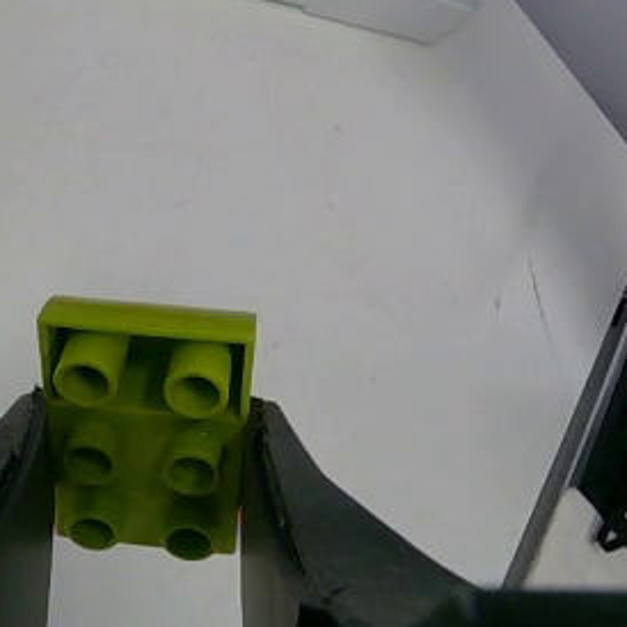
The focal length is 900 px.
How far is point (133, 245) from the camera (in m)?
0.45
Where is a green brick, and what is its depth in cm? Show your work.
Position in the image: (149, 383)
Edges: (49, 421), (241, 437)
Size in pixels = sqrt((241 - 49)^2 + (437 - 421)^2) = 193 px
Physical size: about 2.9 cm
Distance = focal length * physical size / size in pixels = 900 * 2.9 / 193 = 13.5 cm
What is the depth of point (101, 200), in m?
0.45
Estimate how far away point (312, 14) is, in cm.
58.2
